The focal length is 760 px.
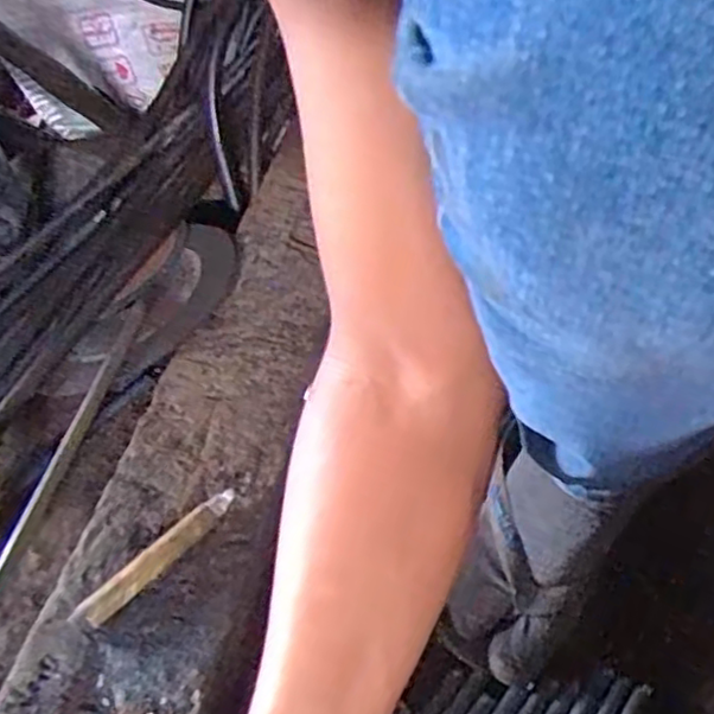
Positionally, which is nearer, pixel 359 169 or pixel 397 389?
pixel 359 169

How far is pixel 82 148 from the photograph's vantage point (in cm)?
83.9

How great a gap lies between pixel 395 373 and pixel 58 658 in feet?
0.92

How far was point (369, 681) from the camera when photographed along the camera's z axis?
321mm

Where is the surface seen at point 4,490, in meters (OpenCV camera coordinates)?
(-0.259, 0.098, 0.561)

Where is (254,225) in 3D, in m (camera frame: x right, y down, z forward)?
(-0.096, -0.123, 0.721)

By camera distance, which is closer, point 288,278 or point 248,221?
point 288,278

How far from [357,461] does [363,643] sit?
76 millimetres

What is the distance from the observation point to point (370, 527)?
0.33 meters

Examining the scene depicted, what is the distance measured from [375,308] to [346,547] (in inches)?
4.05

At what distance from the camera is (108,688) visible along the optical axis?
436 millimetres

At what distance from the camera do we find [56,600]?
0.47 m

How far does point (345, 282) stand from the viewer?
306 millimetres

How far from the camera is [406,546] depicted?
1.072ft

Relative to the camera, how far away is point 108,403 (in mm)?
609

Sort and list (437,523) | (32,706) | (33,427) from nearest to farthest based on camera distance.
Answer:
1. (437,523)
2. (32,706)
3. (33,427)

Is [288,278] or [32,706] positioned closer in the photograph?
[32,706]

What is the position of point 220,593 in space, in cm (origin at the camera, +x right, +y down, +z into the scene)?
(-8.4, 14.5, 46.7)

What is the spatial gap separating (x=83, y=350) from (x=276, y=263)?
0.594 feet

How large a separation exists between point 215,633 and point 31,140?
828 millimetres

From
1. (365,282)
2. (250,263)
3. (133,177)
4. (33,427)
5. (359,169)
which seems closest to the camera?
(359,169)

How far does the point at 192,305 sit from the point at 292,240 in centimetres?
11.6

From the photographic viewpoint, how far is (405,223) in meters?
0.28
